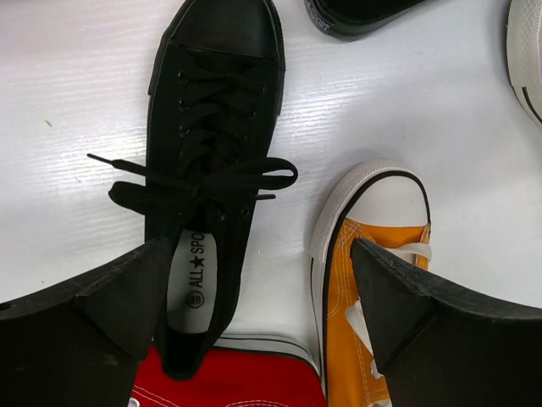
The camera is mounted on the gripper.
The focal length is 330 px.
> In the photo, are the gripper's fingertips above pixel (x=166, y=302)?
yep
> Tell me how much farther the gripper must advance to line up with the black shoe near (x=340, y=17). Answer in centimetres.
15.9
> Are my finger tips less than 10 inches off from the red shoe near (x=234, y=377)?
yep
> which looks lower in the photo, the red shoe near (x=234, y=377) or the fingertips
the red shoe near (x=234, y=377)
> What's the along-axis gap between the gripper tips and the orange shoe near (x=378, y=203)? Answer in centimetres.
6.5
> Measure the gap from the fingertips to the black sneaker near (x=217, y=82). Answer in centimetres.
11.5
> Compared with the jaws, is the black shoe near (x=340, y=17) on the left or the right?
right
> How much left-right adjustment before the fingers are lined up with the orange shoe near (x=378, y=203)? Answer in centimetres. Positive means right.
7.9
